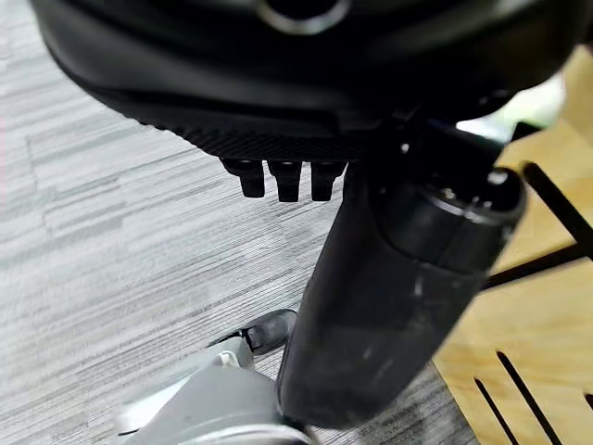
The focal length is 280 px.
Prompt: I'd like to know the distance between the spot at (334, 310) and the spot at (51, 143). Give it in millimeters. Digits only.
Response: 995

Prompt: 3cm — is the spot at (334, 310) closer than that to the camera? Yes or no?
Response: no

